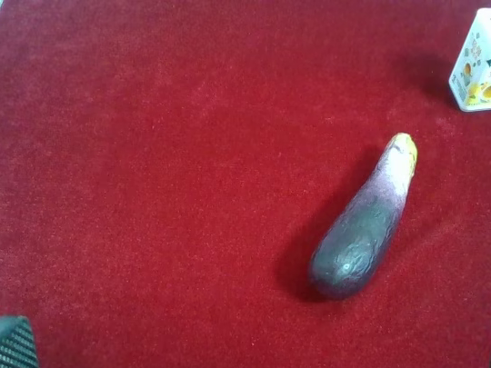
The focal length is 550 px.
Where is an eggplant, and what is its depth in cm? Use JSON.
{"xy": [347, 258], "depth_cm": 36.9}
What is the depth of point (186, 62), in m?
0.520
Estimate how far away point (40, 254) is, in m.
0.403
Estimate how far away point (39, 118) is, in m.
0.474
